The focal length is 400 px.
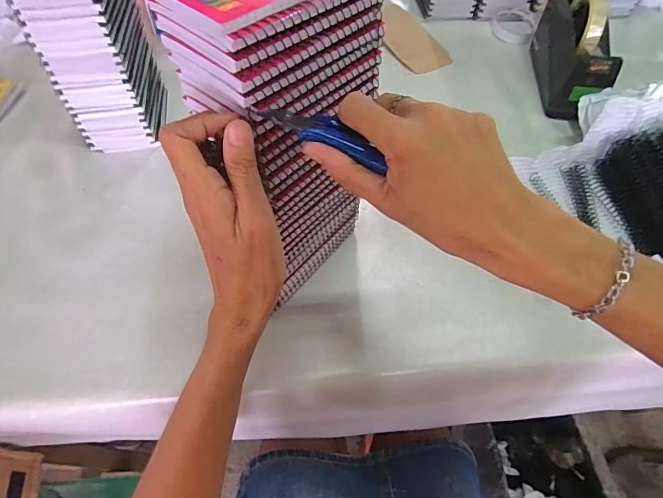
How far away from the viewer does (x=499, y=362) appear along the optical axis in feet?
1.311

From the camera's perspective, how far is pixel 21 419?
0.376 meters

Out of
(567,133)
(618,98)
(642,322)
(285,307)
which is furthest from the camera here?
(567,133)

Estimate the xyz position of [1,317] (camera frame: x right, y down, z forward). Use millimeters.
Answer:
(-345, 71, 427)

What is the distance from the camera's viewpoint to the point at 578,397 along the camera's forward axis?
0.455 m

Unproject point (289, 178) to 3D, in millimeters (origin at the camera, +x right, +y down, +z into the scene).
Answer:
(-32, -55, 311)

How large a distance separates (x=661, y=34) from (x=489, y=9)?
0.314m

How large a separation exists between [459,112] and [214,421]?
24.5cm

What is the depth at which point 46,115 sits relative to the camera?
580 millimetres

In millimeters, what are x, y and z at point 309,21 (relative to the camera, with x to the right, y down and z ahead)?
(-13, -137, 239)

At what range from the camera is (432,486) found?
0.492 metres

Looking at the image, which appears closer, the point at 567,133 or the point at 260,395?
the point at 260,395

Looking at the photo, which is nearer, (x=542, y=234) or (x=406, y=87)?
(x=542, y=234)

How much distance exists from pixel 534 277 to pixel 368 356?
21.8cm

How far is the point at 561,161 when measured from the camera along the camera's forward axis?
519 mm

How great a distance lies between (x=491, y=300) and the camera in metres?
0.435

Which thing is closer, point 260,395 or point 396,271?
point 260,395

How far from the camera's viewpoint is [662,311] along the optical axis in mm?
203

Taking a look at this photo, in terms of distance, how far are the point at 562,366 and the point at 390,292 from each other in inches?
7.29

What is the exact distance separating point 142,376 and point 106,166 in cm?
29.6

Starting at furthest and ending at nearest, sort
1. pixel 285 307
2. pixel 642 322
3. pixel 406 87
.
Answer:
pixel 406 87, pixel 285 307, pixel 642 322

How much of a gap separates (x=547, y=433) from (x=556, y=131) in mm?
621

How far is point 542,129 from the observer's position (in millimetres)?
579
